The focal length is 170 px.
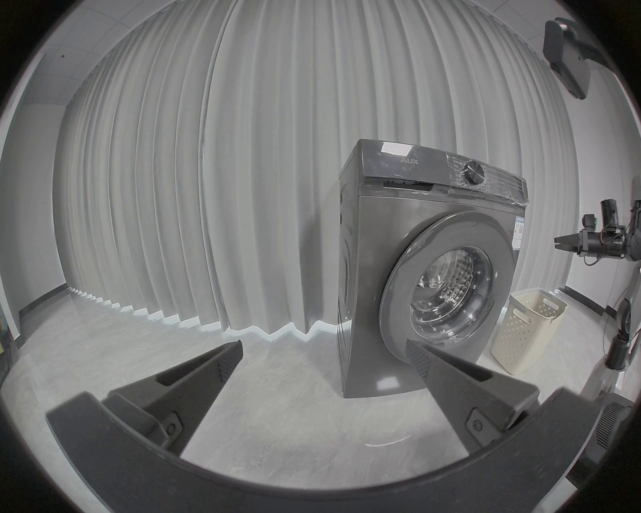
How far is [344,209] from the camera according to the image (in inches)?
22.34

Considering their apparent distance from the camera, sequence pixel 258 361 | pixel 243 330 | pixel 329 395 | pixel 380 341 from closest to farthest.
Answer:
1. pixel 380 341
2. pixel 329 395
3. pixel 258 361
4. pixel 243 330

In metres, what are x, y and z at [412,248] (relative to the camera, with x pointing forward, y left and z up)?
(0.361, -0.209, 0.017)

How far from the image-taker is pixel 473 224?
356mm

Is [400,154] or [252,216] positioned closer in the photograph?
[400,154]

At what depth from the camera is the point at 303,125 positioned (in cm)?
64.6

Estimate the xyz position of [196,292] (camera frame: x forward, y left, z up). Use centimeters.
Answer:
(85.7, 71.1, -20.9)

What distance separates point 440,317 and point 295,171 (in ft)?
2.568

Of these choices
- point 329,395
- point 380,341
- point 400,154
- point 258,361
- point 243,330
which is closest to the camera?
point 400,154

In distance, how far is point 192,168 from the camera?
2.222 ft

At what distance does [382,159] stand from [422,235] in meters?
0.189

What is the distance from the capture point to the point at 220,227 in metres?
0.756

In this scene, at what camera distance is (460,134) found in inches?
23.58

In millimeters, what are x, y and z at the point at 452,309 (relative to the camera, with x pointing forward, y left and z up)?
(500, -465, -187)

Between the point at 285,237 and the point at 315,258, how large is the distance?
0.184 metres

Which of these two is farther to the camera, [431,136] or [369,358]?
[431,136]

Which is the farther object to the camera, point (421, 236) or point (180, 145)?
point (180, 145)

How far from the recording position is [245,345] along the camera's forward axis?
2.747 ft

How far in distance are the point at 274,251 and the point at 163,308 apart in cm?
93.9

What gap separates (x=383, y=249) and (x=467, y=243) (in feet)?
0.815

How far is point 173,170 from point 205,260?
523 mm

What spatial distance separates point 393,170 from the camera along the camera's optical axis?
12.46 inches

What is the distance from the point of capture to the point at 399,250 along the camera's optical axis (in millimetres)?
376
